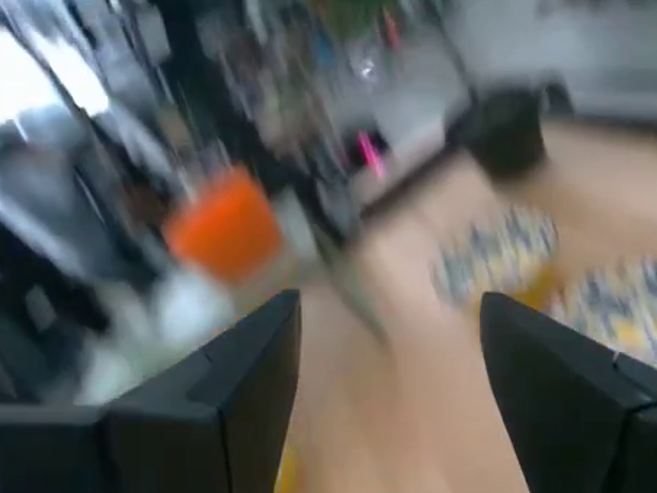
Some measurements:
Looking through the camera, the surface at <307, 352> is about 23.6 in away.
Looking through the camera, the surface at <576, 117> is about 24.3 in away.
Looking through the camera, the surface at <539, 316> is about 3.4 in away.
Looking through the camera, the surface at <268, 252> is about 20.8 in away.
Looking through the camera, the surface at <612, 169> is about 19.1 in away.
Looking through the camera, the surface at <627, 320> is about 12.7 in away.
